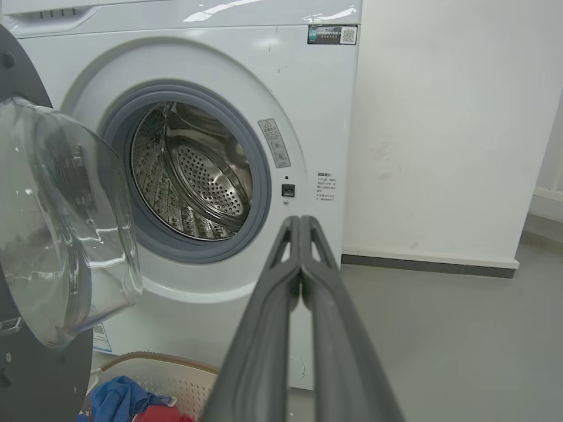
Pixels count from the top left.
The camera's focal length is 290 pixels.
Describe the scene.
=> A white front-loading washing machine stands with its round door open, showing a metal drum inside. A basket holding blue and red fabric sits on the floor in front of it. Gripper fingers reach in from the bottom, and there is a pale wall and grey floor to the right.
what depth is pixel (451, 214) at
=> Roughly 1009 millimetres.
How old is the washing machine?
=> I can't tell its age from the photo.
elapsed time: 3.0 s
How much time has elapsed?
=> 3.0 seconds have elapsed.
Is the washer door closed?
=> No, it's open.
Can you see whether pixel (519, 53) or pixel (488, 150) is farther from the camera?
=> It would be pixel (488, 150).
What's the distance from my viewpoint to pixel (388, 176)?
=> 1012 millimetres or so.
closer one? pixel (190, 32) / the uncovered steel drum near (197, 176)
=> The closer one is pixel (190, 32).
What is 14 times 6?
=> 14 times 6 is 84.
